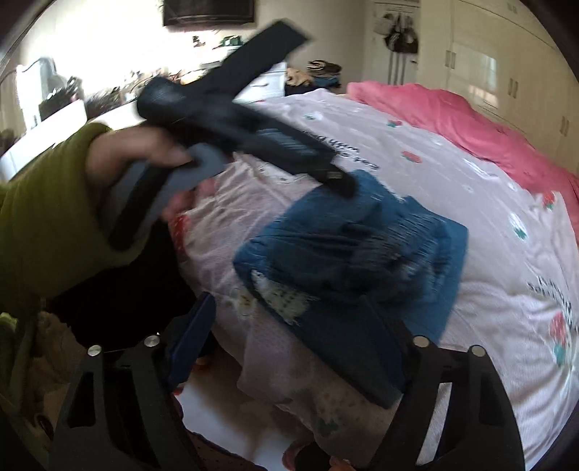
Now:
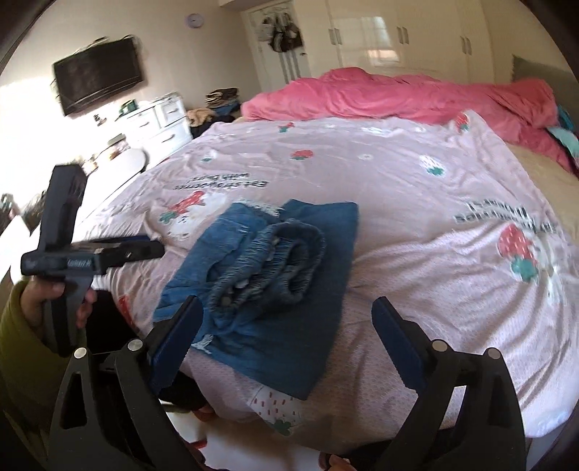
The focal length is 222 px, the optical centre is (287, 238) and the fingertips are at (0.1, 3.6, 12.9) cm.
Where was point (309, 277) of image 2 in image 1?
[441, 282]
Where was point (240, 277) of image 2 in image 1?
[399, 251]
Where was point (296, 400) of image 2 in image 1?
[372, 406]
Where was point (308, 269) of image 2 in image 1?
[440, 274]
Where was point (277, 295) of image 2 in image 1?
[419, 286]
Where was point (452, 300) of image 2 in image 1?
[514, 355]
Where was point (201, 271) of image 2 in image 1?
[329, 225]
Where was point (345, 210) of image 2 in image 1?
[462, 233]
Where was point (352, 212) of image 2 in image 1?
[465, 237]
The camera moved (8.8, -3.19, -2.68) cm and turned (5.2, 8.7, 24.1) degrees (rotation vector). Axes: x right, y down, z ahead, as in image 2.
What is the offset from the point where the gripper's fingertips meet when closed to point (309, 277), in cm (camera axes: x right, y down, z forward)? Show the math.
Match in image 1: (441, 282)
Lens distortion: too large to triangulate
Estimated depth ≈ 20.8 cm
Right of the camera = (x - centre x) · depth / focal length = (309 - 287) · 20.8 / 222 = 2.1 cm
Down from the camera = (y - centre y) · depth / focal length = (277 - 238) · 20.8 / 222 = 3.7 cm
From the fingertips = (right, down, depth) - fingertips = (2.1, 3.7, 20.8) - (0.1, 3.6, 12.9) = (2.0, 0.1, 7.9) cm
If I closed now, would that point be between the fingertips? no
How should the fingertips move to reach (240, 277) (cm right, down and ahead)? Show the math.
Match in image 1: (399, 251)
Lens distortion: small
Without the rotation = (399, 251) rotated by (-5.2, -8.7, -24.1) degrees = (360, 232)
Parallax in x = 360 - 240 = 120 px
Pixels from centre = 360 - 287 = 73 px
Depth = (focal length · move right - pixels from centre · move ahead) / parallax = (222 · 8.8 - 73 · (-2.68)) / 120 = (1953.6 - (-195.64)) / 120 = 2149.24 / 120 = 17.9 cm
Right of the camera = (x - centre x) · depth / focal length = (240 - 287) · 17.9 / 222 = -3.8 cm
Down from the camera = (y - centre y) · depth / focal length = (277 - 238) · 17.9 / 222 = 3.1 cm
From the fingertips = (right, down, depth) - fingertips = (-3.8, 3.1, 17.9) - (0.1, 3.6, 12.9) = (-3.9, -0.5, 5.0) cm
If I closed now, would that point be between the fingertips? no
